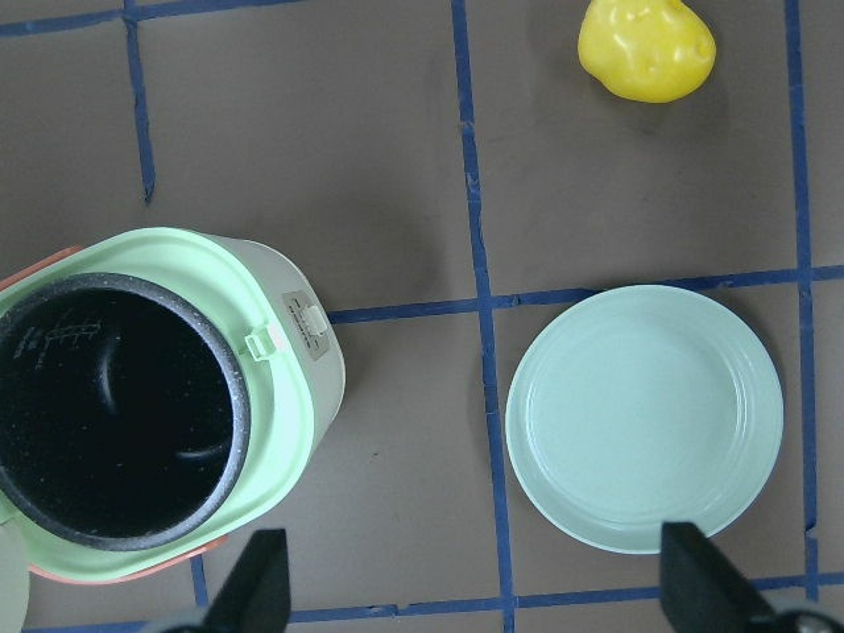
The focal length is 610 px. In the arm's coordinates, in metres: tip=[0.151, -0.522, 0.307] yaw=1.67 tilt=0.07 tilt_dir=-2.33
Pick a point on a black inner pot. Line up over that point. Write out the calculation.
Black inner pot: at (124, 401)
Where the gripper would land: (461, 376)
Gap right in the image ≈ -0.225 m
Gap up in the image ≈ -0.005 m
Image right, in the arm's axes = (cos(yaw), sin(yaw)) = (cos(1.67), sin(1.67)) = (-0.099, 0.995)
Image up, in the arm's axes = (-sin(yaw), cos(yaw)) = (-0.995, -0.099)
Move = gap right · image right + gap up · image up = -0.225 · (-0.099, 0.995) + (-0.005) · (-0.995, -0.099) = (0.027, -0.223) m
New position = tip + move = (0.151, -0.522) + (0.027, -0.223) = (0.178, -0.745) m
Distance to move = √(0.027² + (-0.223)²) = 0.225 m
Lined up already (within 0.02 m)? 0.225 ≥ 0.02, so no
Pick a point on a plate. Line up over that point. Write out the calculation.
Plate: at (646, 398)
Where the gripper would land: (461, 376)
Gap right in the image ≈ 0.140 m
Gap up in the image ≈ -0.017 m
Image right, in the arm's axes = (cos(yaw), sin(yaw)) = (cos(1.67), sin(1.67)) = (-0.099, 0.995)
Image up, in the arm's axes = (-sin(yaw), cos(yaw)) = (-0.995, -0.099)
Move = gap right · image right + gap up · image up = 0.140 · (-0.099, 0.995) + (-0.017) · (-0.995, -0.099) = (0.003, 0.141) m
New position = tip + move = (0.151, -0.522) + (0.003, 0.141) = (0.154, -0.381) m
Distance to move = √(0.003² + 0.141²) = 0.141 m
Lined up already (within 0.02 m)? 0.141 ≥ 0.02, so no
